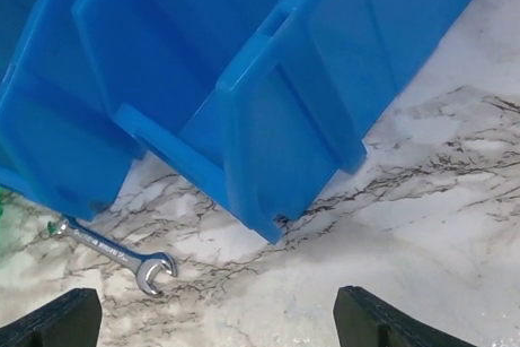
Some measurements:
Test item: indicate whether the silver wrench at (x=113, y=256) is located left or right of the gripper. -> left
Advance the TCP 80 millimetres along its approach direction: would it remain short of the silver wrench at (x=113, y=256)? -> Yes.
